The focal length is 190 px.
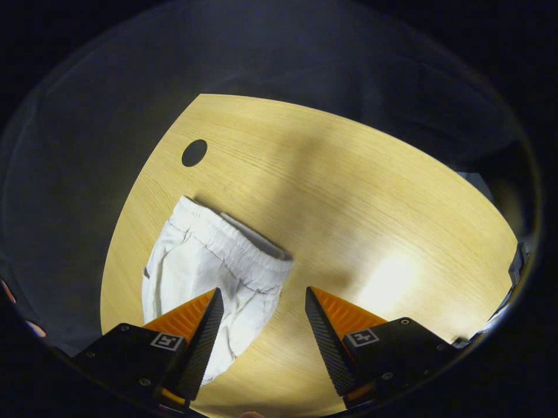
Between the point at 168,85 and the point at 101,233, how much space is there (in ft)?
1.36

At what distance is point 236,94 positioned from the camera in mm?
355

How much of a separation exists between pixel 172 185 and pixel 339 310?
29.4 centimetres

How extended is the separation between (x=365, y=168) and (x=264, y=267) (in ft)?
0.53

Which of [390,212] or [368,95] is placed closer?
[390,212]

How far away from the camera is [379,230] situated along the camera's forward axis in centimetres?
16.7

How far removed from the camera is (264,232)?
201mm

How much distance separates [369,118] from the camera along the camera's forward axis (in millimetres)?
466

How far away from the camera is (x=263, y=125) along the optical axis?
242 mm

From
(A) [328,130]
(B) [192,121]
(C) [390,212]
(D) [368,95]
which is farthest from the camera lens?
(D) [368,95]

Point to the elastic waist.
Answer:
(234,244)

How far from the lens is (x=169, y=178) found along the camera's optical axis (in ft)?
0.89

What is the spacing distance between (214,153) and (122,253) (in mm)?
307

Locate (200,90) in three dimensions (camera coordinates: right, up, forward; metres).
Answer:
(-0.173, 0.319, 0.322)

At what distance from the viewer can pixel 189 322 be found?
0.08 metres

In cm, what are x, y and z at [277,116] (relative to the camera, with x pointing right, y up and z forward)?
(0.2, 15.2, 24.0)

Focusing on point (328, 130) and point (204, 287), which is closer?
point (204, 287)

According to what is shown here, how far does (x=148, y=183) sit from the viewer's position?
290mm
